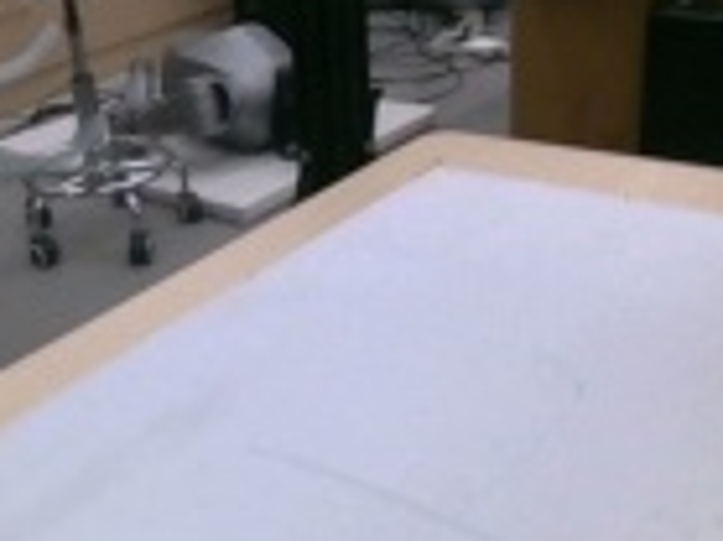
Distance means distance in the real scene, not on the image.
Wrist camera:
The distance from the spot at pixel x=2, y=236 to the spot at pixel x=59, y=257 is 20 centimeters.
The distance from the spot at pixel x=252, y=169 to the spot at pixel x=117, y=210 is 32 centimeters.
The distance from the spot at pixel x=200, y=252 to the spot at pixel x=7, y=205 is 57 centimeters.
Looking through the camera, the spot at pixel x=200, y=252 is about 230 centimeters away.
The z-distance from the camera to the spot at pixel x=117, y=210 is 253 centimeters.
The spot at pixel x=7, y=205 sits 256 centimeters from the camera.
